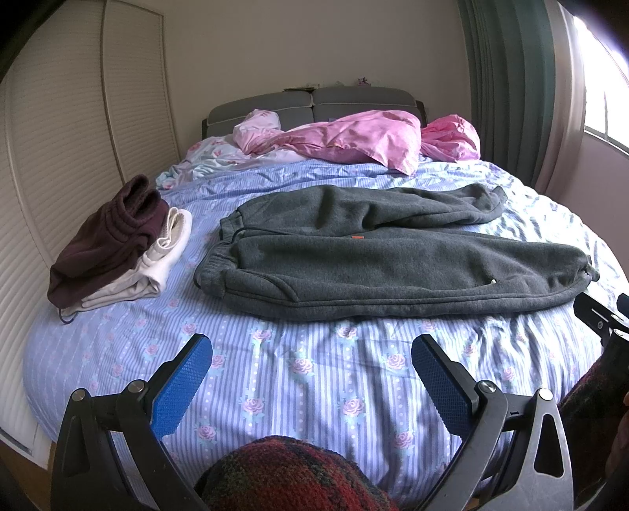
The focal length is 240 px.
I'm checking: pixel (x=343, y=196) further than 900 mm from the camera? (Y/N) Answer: N
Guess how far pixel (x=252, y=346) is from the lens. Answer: approximately 260 mm
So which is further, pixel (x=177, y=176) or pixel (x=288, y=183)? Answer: pixel (x=177, y=176)
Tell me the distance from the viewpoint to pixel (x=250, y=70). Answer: approximately 1532 mm
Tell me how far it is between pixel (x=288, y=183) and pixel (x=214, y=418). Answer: approximately 581 mm
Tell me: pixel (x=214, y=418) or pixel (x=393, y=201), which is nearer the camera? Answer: pixel (x=214, y=418)
